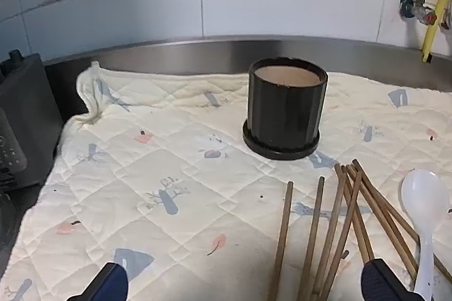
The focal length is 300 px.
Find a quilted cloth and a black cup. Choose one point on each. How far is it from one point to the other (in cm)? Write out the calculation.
Quilted cloth: at (156, 186), depth ~ 35.8 cm
Black cup: at (286, 89), depth ~ 33.1 cm
Offset in the image plane ~ 19.6 cm
Depth offset = 35.8 - 33.1 = 2.7 cm
Distance = sqrt(offset in the image plane**2 + depth offset**2) = sqrt(19.6**2 + 2.7**2) = 19.8 cm
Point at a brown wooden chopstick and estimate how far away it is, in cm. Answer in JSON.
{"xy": [289, 190], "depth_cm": 35.7}
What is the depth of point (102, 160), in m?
0.390
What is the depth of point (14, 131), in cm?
29.3
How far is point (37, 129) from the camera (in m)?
0.343
